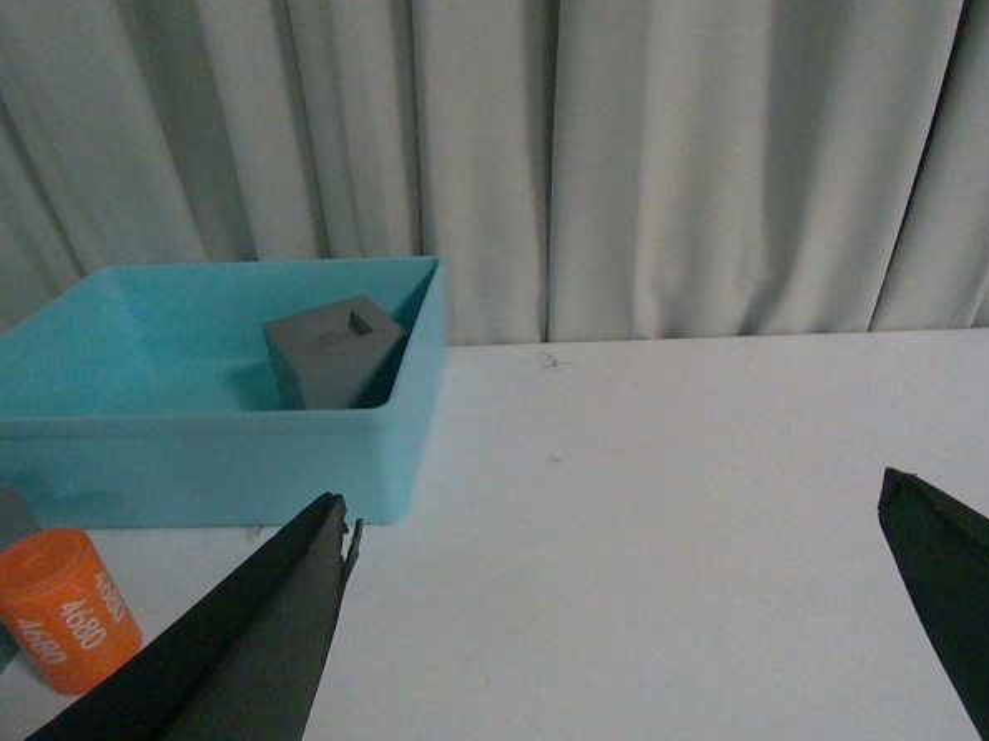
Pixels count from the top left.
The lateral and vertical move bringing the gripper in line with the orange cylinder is 24.3 cm to the left and 20.6 cm down.
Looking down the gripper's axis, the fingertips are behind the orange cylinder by 14.2 cm.
